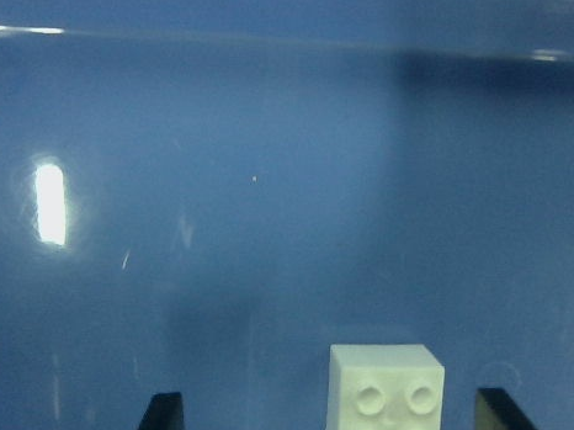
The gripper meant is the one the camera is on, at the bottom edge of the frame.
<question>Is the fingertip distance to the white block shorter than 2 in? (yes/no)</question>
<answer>yes</answer>
